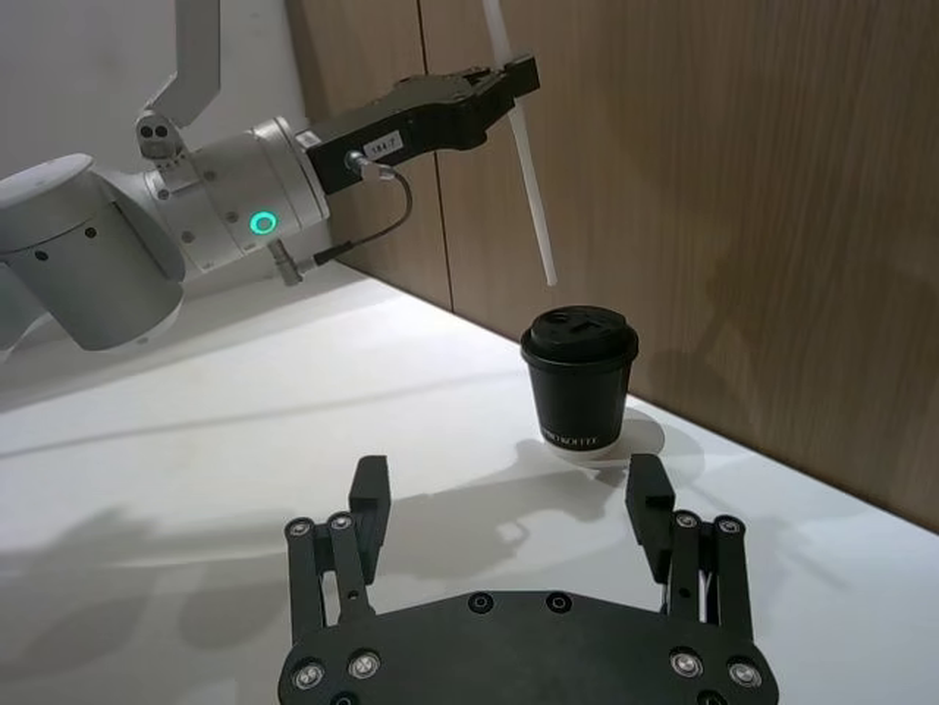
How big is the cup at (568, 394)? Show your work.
Physical size ≈ 11.4 cm
Edges: (558, 447), (587, 306)
Apparent size = √((587 − 558)² + (447 − 306)²) = 144 px
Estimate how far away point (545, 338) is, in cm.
42.8
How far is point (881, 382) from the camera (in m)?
0.360
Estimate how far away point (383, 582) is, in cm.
37.7
